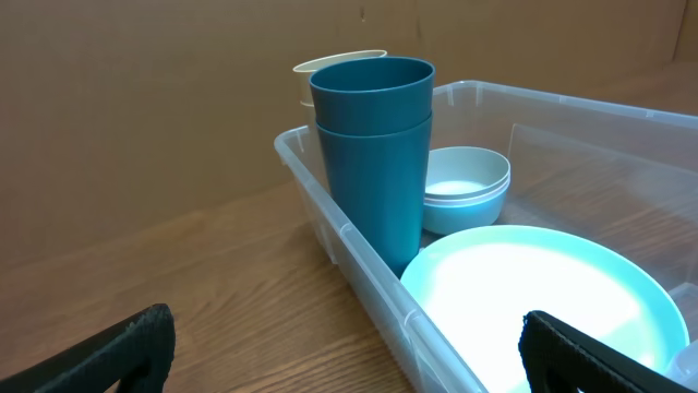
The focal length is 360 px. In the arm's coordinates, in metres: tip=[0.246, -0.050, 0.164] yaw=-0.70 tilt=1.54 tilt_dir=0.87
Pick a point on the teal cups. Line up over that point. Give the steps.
Teal cups: pixel (372, 153)
Where the gripper would land: below the image
Offset right in the image ≈ 0.014 m
Offset up in the image ≈ 0.158 m
Image right, in the arm's axes = (cos(yaw), sin(yaw)) = (cos(-0.70), sin(-0.70)) = (0.765, -0.644)
Image up, in the arm's axes = (-sin(yaw), cos(yaw)) = (0.644, 0.765)
Move = offset right × image right + offset up × image up = 0.014 × (0.765, -0.644) + 0.158 × (0.644, 0.765) = (0.112, 0.112) m
New position = tip + move = (0.246, -0.050) + (0.112, 0.112) = (0.358, 0.062) m
Length of the move = √(0.112² + 0.112²) = 0.158 m
Lined up to begin with (within 0.02 m)? 0.158 ≥ 0.02, so no
